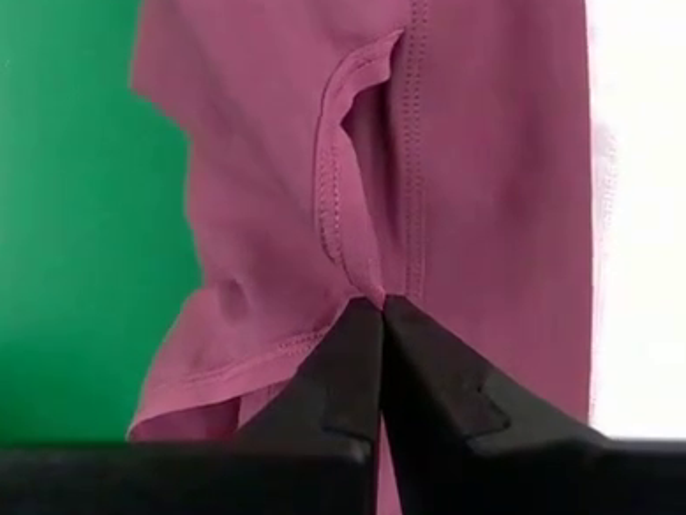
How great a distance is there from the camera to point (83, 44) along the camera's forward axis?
19.7 centimetres

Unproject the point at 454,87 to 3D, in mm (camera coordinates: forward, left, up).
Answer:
(146, -28, 44)

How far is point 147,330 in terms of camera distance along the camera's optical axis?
20.8 centimetres

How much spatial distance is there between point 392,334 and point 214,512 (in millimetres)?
58

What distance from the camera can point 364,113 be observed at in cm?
14.6

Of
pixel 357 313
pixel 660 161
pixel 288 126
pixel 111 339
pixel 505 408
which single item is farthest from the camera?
pixel 111 339

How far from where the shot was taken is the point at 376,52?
0.446 feet

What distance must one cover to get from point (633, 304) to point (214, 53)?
0.133 metres

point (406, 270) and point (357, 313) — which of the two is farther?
point (406, 270)

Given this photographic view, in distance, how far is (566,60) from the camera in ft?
0.483

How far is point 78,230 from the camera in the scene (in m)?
0.205

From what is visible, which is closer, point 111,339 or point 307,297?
point 307,297

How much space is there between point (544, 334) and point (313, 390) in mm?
102

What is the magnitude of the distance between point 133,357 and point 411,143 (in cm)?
13.2

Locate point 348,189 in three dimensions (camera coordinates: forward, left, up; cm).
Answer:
(12.2, -0.1, 1.5)

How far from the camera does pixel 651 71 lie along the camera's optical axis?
0.530ft

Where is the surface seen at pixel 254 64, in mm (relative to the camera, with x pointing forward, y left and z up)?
(128, 20, 44)

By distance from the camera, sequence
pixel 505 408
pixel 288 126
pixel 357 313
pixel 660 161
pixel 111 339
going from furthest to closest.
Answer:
pixel 111 339
pixel 660 161
pixel 288 126
pixel 357 313
pixel 505 408

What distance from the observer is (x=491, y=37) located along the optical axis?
147mm

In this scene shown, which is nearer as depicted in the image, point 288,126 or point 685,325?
point 288,126

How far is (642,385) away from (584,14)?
0.104m

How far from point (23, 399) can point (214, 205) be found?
0.420 feet

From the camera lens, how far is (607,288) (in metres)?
0.166
